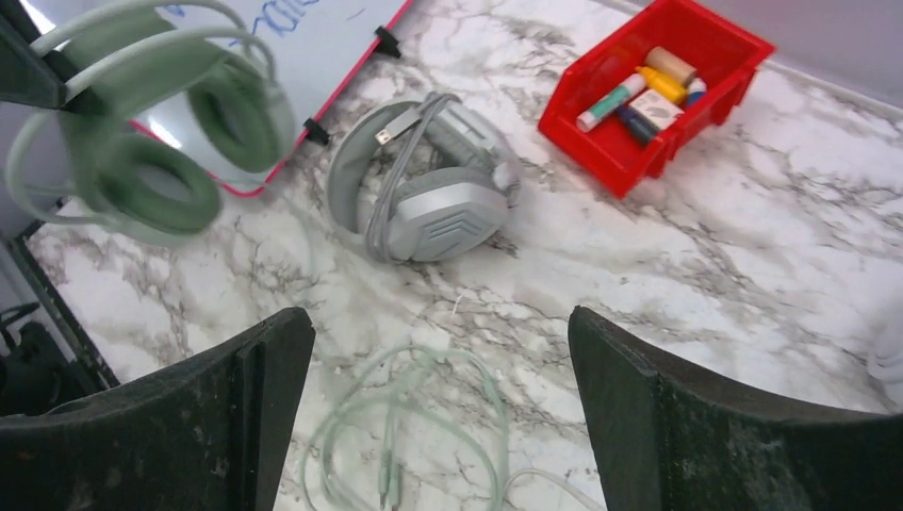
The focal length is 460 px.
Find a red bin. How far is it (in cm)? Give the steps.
Position in the image: (675, 26)
Edges: (611, 35), (695, 135)
Apparent size = √((695 - 611)² + (135 - 35)²) = 131 px
Actual size ≈ 12.7 cm
Depth = focal length · actual size / apparent size = 460 · 12.7 / 131 = 44.6 cm
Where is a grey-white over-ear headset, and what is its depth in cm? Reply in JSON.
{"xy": [440, 212], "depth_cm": 39.4}
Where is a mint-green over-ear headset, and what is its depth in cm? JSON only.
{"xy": [145, 61], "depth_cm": 23.5}
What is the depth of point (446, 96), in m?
0.46
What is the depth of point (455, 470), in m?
0.40
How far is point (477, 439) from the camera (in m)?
0.41
